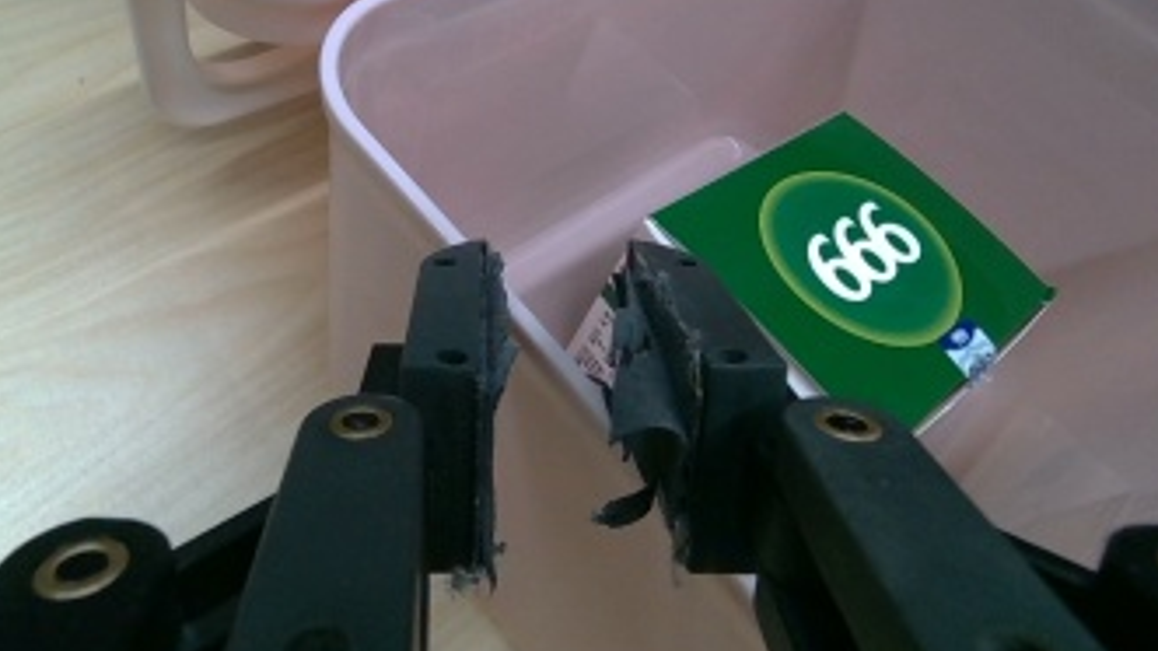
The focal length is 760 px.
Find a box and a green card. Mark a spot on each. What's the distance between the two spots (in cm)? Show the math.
Box: pixel (568, 75), depth ≈ 20.0 cm
Green card: pixel (893, 295), depth ≈ 18.4 cm
Difference across the image ≈ 9.6 cm
Depth difference = 20.0 − 18.4 = 1.6 cm
Straight-line distance = √(difference across the image² + depth difference²) = √(9.6² + 1.6²) = 9.7 cm
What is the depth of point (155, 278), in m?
0.24
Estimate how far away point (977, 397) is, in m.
0.27
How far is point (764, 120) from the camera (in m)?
0.30
